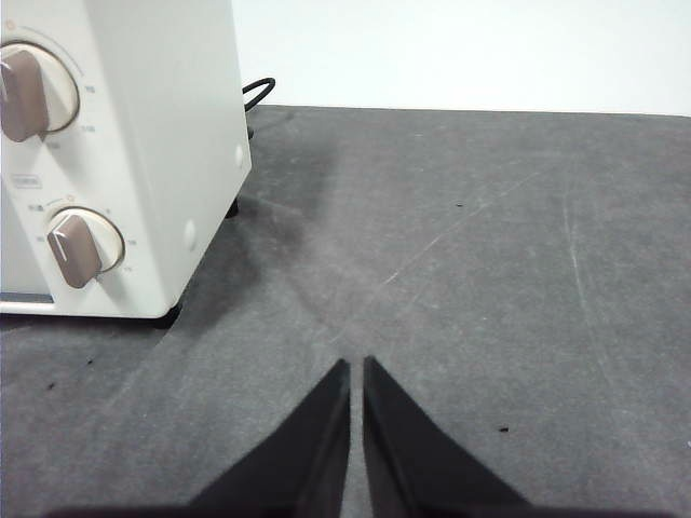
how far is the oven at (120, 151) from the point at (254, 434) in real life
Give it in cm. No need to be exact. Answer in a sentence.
In the real scene, the point at (254, 434) and the oven at (120, 151) are separated by 15 cm, point to point.
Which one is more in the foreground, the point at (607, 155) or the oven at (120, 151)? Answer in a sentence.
In the comparison between the point at (607, 155) and the oven at (120, 151), the closer to the camera is the oven at (120, 151).
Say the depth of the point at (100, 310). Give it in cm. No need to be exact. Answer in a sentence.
The range from the camera to the point at (100, 310) is 27 cm.
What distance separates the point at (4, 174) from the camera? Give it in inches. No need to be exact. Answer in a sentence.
The range from the camera to the point at (4, 174) is 9 in.
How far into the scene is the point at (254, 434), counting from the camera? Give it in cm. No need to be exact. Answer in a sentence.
The point at (254, 434) has a depth from the camera of 24 cm.
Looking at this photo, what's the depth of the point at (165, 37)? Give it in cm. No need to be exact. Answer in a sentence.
From the viewpoint of this photo, the point at (165, 37) is 25 cm away.
